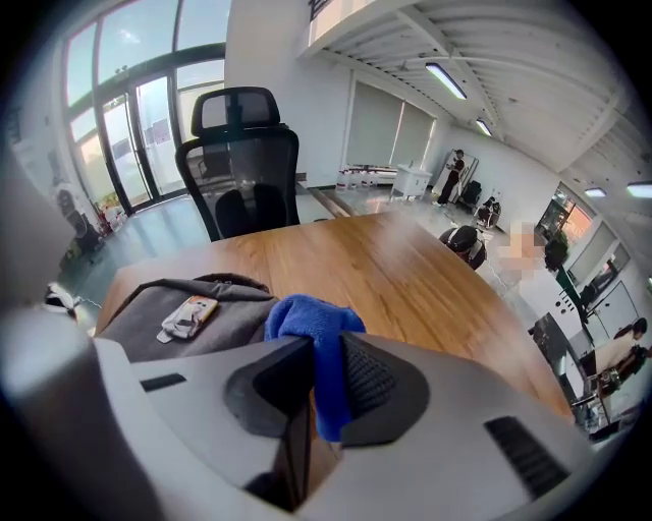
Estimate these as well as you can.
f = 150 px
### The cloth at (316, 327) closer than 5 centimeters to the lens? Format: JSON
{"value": false}

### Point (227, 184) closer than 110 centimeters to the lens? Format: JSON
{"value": true}

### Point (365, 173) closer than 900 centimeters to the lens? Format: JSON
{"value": true}

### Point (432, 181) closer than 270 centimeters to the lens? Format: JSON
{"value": false}

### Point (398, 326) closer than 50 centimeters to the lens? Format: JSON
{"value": true}

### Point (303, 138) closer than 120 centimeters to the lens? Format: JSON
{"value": false}

